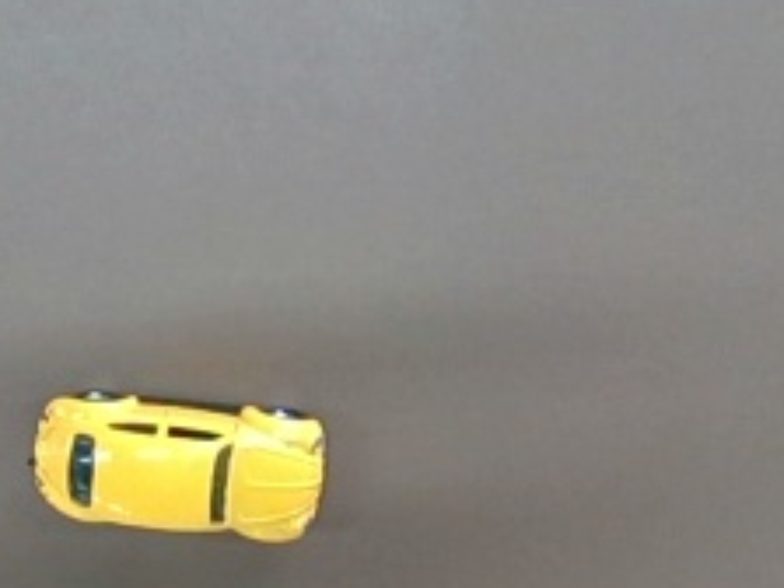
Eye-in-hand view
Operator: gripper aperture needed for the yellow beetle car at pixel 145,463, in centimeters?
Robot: about 5 centimeters
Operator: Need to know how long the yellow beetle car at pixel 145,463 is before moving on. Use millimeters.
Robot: about 105 millimeters
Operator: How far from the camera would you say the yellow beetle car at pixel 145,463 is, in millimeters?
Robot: about 477 millimeters
